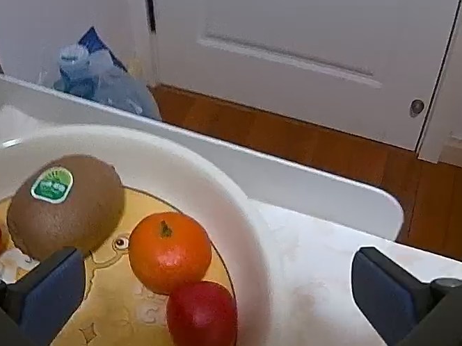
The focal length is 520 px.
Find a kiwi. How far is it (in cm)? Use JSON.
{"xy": [65, 203], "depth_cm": 22.4}
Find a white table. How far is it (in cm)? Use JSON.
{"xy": [347, 192], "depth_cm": 24.1}
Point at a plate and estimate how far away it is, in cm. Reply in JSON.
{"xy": [264, 262], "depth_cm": 21.4}
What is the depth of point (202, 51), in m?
1.342
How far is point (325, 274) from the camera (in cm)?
24.0
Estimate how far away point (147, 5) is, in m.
1.293
